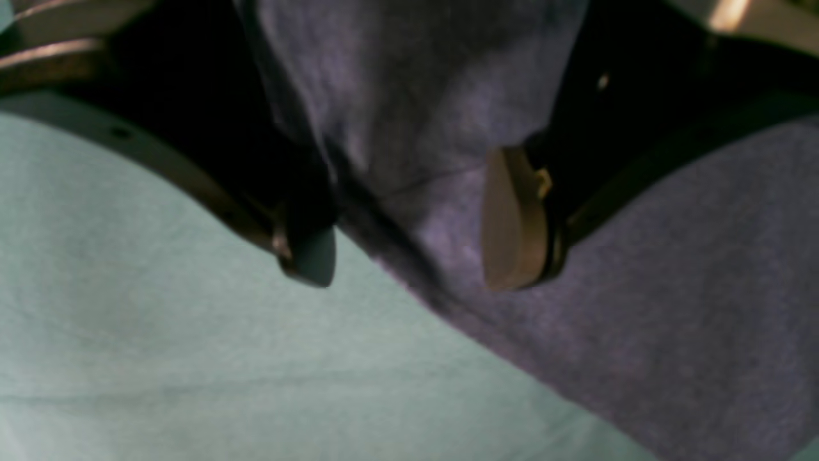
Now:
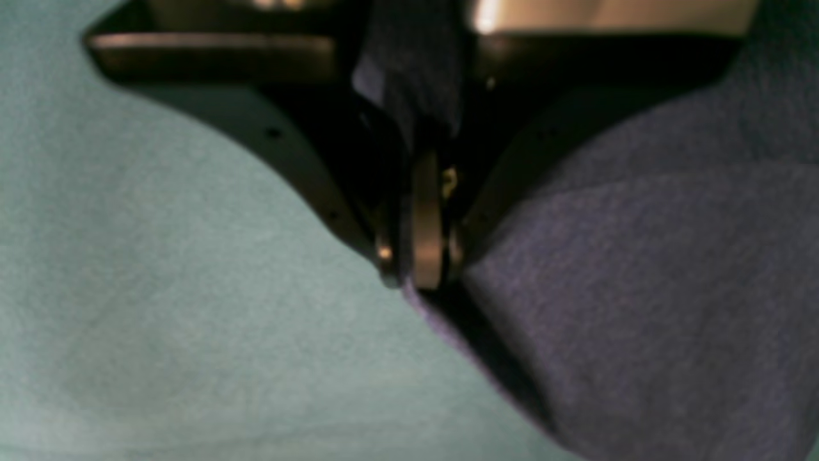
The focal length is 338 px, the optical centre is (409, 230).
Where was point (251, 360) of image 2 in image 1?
[277, 307]
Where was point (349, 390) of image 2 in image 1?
[363, 339]
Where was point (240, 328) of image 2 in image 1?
[267, 278]
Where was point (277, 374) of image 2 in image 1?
[299, 321]
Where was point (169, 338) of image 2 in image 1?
[206, 285]
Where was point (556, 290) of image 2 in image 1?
hidden
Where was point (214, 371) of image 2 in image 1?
[244, 317]
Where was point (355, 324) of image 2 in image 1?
[369, 277]
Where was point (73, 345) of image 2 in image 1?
[120, 291]
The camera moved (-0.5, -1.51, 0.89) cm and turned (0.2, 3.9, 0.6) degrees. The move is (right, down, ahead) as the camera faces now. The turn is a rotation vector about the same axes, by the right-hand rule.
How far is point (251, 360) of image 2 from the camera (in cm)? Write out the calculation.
Same point in image 1: (277, 307)
Lens distortion: small
With the camera's turn undone = (277, 307) rotated by (-0.2, -3.9, -0.6) degrees = (250, 312)
Shift in y = 312 - 360 = -48 px
Pixels from centre = 312 - 230 = 82 px
Depth = (focal length * move down - pixels from centre * move ahead) / shift = (338 * (-1.51) - 82 * 0.89) / (-48) = (-510.38 - 72.98) / (-48) = -583.36 / (-48) = 12.2 cm
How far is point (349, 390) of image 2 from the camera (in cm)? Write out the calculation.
Same point in image 1: (363, 339)
Lens distortion: small
With the camera's turn undone = (363, 339) rotated by (-0.2, -3.9, -0.6) degrees = (340, 342)
Shift in y = 342 - 390 = -48 px
Pixels from centre = 342 - 230 = 112 px
Depth = (focal length * move down - pixels from centre * move ahead) / shift = (338 * (-1.51) - 112 * 0.89) / (-48) = (-510.38 - 99.68) / (-48) = -610.06 / (-48) = 12.7 cm
